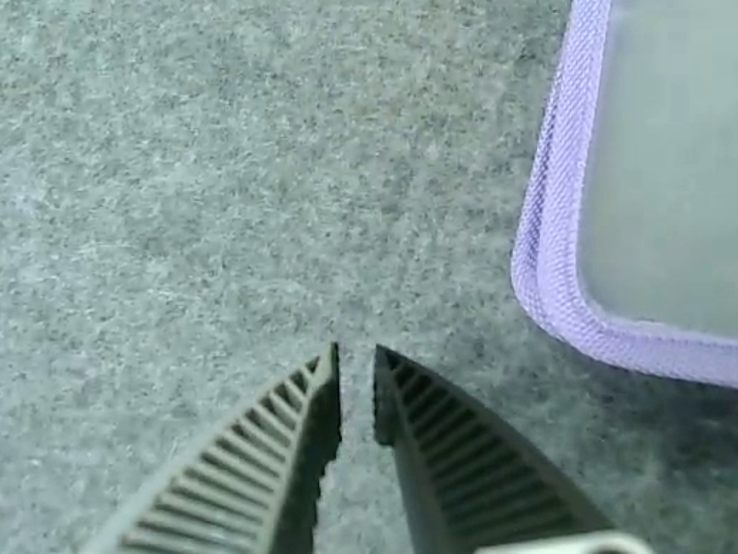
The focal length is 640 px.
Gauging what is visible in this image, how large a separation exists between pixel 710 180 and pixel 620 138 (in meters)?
0.025

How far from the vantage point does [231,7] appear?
20.6cm

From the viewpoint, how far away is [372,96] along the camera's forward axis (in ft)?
0.621

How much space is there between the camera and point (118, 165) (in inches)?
7.71

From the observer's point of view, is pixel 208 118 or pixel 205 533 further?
pixel 208 118

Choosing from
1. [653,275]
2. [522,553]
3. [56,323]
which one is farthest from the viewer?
[56,323]

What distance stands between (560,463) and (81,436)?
123mm

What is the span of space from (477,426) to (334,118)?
0.371 feet

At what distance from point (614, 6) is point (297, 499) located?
16.5cm

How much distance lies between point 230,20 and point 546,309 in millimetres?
134

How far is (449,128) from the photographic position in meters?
0.182

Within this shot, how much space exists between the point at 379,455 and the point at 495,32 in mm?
125

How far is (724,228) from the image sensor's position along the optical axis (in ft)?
0.534

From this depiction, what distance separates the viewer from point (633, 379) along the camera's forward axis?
15.7 cm

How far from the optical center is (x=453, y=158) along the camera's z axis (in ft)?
0.590

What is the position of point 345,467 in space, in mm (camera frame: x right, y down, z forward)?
(-6, 47, 161)

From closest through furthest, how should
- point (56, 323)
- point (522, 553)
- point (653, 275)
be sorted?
1. point (522, 553)
2. point (653, 275)
3. point (56, 323)

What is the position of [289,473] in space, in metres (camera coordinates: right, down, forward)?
(-0.011, 0.029, 0.095)

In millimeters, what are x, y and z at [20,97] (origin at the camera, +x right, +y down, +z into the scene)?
(-111, -57, 208)

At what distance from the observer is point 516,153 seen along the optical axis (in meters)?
0.177

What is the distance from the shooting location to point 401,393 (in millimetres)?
117

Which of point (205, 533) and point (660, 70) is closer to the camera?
point (205, 533)

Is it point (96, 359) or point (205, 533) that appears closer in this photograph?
point (205, 533)
